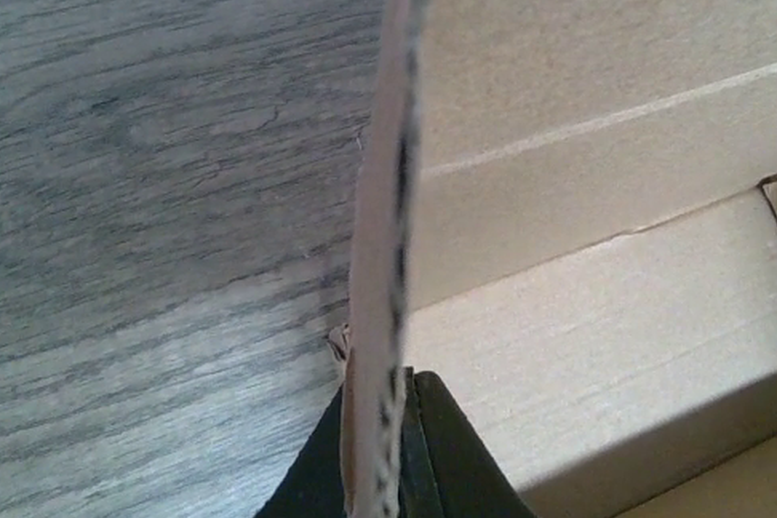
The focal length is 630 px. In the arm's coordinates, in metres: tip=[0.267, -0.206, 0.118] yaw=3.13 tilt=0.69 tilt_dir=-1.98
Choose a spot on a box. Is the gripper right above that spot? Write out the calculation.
Box: at (597, 251)
Spot straight below the gripper: (288, 355)
Error right in the image ≈ 0.113 m
Error up in the image ≈ 0.033 m
Image right, in the arm's axes = (cos(yaw), sin(yaw)) = (cos(3.13), sin(3.13)) = (-1.000, 0.012)
Image up, in the arm's axes = (-sin(yaw), cos(yaw)) = (-0.012, -1.000)
Move = error right * image right + error up * image up = 0.113 * (-1.000, 0.012) + 0.033 * (-0.012, -1.000) = (-0.113, -0.032) m
Target = tip + move = (0.267, -0.206) + (-0.113, -0.032) = (0.154, -0.238) m
Distance to move = sqrt((-0.113)^2 + (-0.032)^2) = 0.117 m
Lined up (within 0.02 m)? 0.117 >= 0.02, so no
